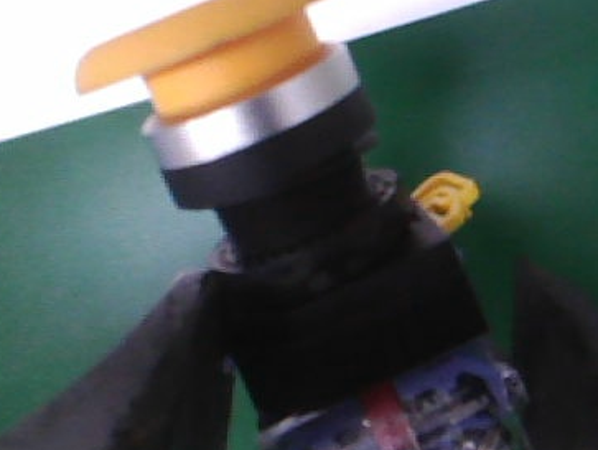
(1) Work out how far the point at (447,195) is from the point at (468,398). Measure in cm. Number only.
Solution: 4.4
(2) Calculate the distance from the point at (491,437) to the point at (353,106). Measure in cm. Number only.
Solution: 5.0
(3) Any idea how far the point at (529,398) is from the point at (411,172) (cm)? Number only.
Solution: 10.1
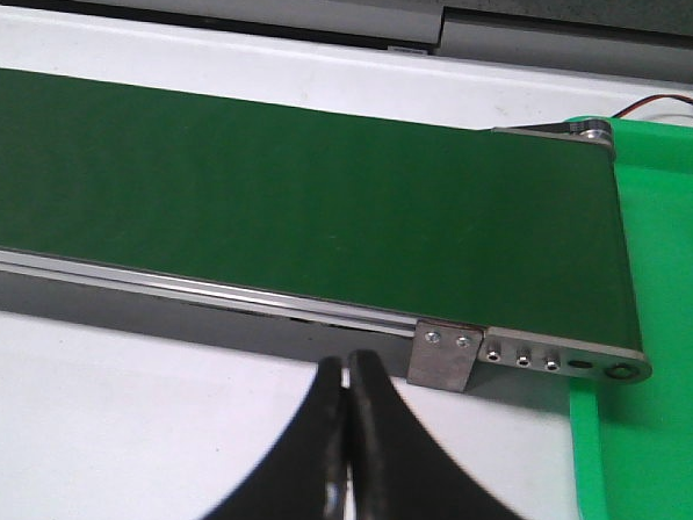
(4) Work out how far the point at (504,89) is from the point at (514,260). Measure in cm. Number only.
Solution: 25.1
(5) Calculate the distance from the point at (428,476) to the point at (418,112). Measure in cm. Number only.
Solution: 44.8
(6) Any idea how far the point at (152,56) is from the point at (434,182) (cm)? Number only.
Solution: 33.2
